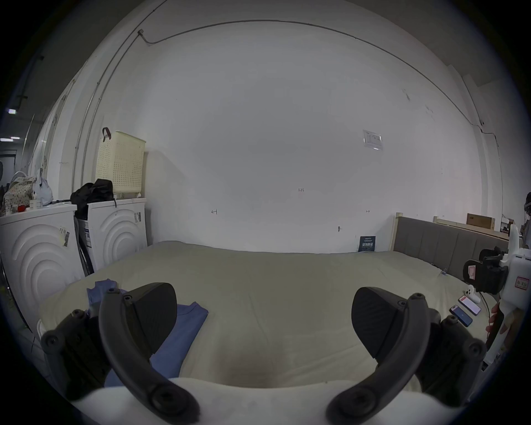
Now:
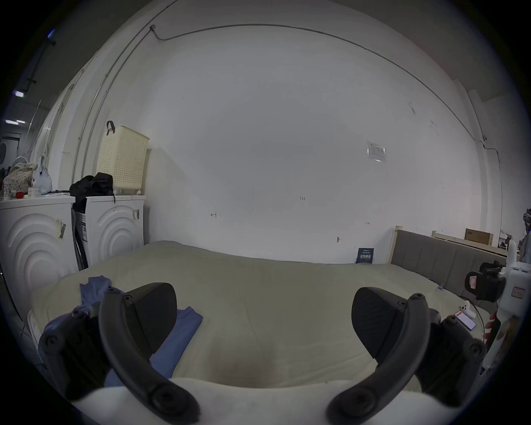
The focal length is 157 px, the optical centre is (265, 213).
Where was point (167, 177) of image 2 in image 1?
[166, 178]
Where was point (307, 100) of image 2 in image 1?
[300, 92]
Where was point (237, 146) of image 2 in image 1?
[233, 143]
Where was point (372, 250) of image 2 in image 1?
[373, 238]
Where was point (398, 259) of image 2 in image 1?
[400, 246]
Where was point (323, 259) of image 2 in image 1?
[325, 249]
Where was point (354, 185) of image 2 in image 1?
[352, 174]
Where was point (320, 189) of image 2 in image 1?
[318, 180]
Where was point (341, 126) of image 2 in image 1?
[335, 116]
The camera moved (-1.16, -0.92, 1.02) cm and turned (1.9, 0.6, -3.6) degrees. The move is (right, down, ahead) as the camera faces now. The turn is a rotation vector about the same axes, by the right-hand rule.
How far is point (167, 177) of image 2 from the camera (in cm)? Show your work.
In image 1: (166, 178)
Lens distortion: too large to triangulate
Depth: about 111.0 cm
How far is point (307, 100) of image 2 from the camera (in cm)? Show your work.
In image 1: (300, 92)
Lens distortion: too large to triangulate
Depth: about 107.0 cm
